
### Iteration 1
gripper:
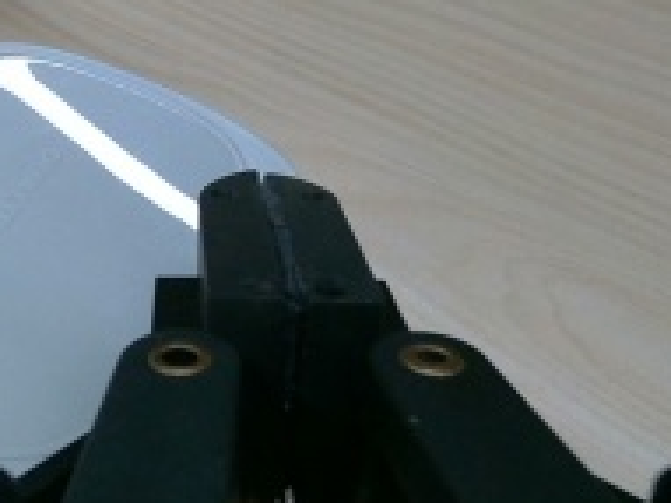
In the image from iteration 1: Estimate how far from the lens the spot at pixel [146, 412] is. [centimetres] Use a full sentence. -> The estimated depth of the spot at pixel [146, 412] from the camera is 6.3 centimetres.
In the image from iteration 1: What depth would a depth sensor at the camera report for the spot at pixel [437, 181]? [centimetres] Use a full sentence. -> The z-distance from the camera to the spot at pixel [437, 181] is 27.9 centimetres.

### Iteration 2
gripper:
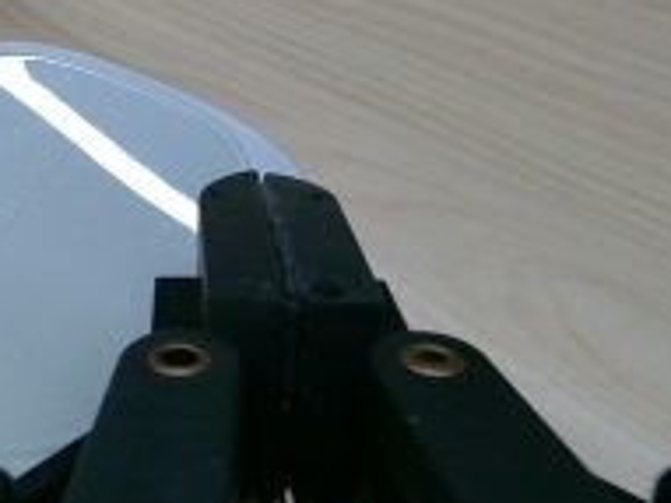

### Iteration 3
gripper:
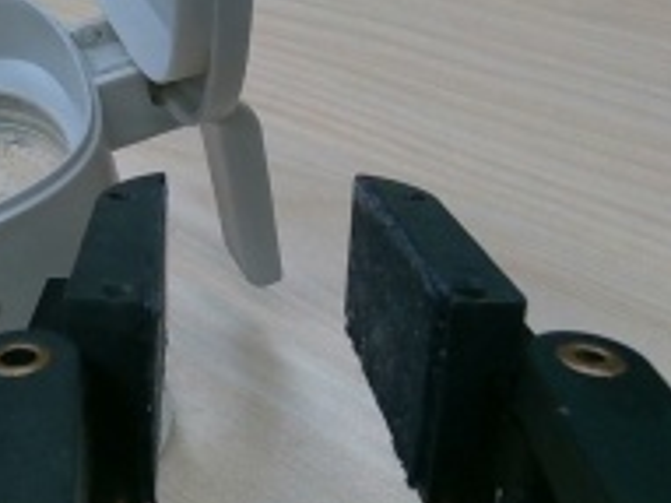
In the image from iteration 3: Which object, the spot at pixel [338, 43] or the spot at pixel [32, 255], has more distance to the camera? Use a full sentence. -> Of the spot at pixel [338, 43] and the spot at pixel [32, 255], the one with the larger depth is the spot at pixel [338, 43].

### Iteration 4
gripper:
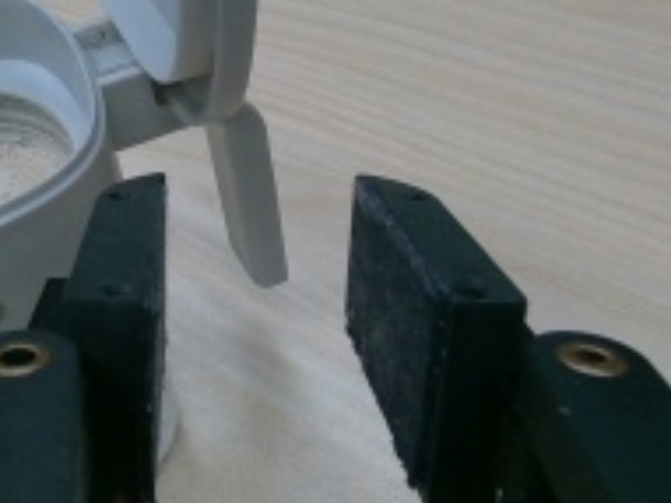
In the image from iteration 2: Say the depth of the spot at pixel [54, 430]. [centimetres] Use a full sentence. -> The spot at pixel [54, 430] is at a depth of 9.4 centimetres.
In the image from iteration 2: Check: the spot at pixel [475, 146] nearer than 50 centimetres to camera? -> Yes
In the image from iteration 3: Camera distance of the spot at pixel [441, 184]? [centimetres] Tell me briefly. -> The depth of the spot at pixel [441, 184] is 26.5 centimetres.
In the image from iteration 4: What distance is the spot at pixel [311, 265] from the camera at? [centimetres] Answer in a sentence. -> The distance between the camera and the spot at pixel [311, 265] comes out to 23.9 centimetres.
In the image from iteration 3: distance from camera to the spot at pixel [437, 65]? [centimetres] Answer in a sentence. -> The distance between the camera and the spot at pixel [437, 65] comes out to 31.0 centimetres.
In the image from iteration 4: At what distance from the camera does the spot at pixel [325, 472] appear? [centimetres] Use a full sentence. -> Relative to the camera, the spot at pixel [325, 472] sits at a depth of 19.6 centimetres.
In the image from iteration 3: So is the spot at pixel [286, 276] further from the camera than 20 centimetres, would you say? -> Yes
